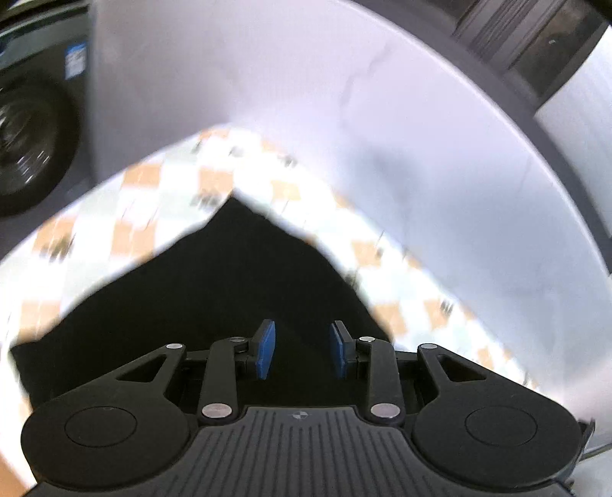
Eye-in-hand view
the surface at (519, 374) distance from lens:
0.443m
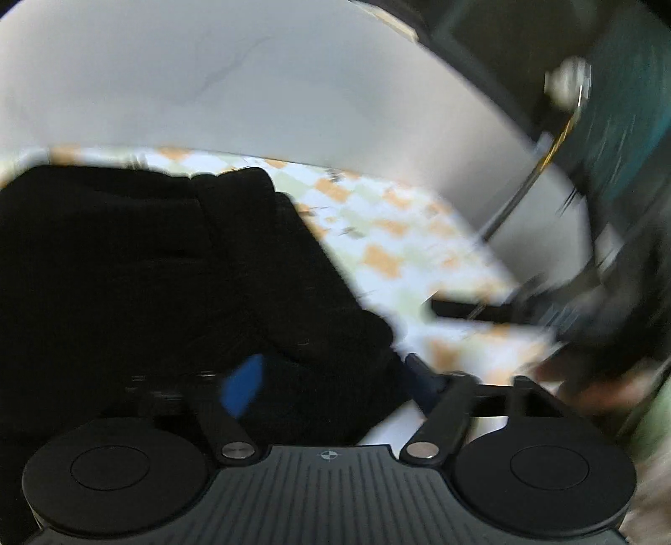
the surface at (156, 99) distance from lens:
0.246m
